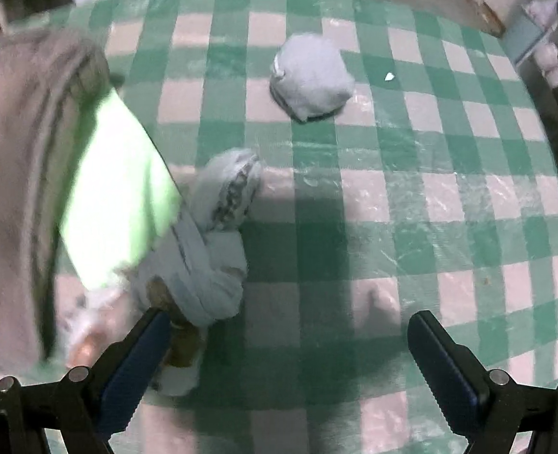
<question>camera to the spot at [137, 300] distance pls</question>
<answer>4.7 inches</answer>
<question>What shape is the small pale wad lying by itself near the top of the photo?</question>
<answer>It is a roughly round, crumpled lump.</answer>
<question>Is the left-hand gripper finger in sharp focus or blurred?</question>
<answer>Blurred</answer>
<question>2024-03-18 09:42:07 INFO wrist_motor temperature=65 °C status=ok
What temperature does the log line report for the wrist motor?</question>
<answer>65 °C</answer>
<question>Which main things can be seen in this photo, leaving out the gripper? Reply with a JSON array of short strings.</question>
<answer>["checkered tablecloth", "grey-brown towel", "light green cloth", "crumpled pale bundle", "small pale wad"]</answer>
